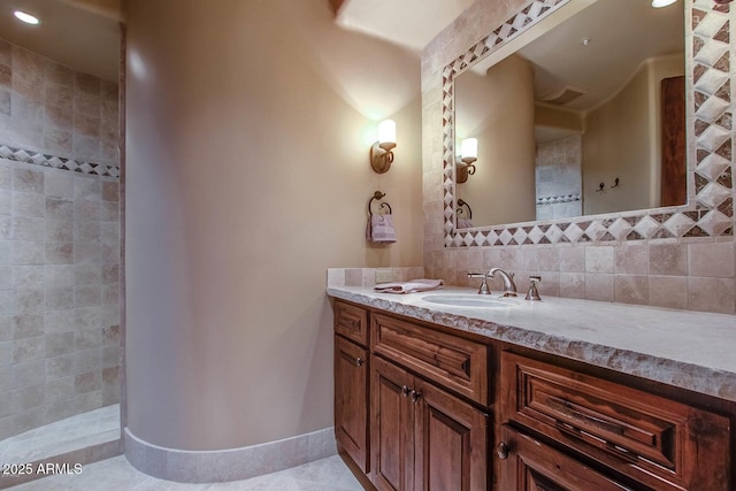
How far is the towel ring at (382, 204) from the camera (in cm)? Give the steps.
Edges: (367, 208), (392, 208)
Actual span ≈ 15.0 cm
Apparent span = 392 − 367 = 25 px
Focal length ≈ 340 px
Distance from the camera = focal length × actual span / apparent span = 340 × 15.0 / 25 = 204.0 cm
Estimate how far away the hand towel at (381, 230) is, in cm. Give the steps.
Edges: (382, 214), (382, 243)
Actual span ≈ 16.9 cm
Apparent span = 243 − 214 = 29 px
Distance from the camera = focal length × actual span / apparent span = 340 × 16.9 / 29 = 198.1 cm
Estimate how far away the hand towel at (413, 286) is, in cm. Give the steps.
Edges: (375, 290), (443, 283)
Actual span ≈ 33.2 cm
Apparent span = √((443 − 375)² + (290 − 283)²) = 68 px
Distance from the camera = focal length × actual span / apparent span = 340 × 33.2 / 68 = 166.0 cm
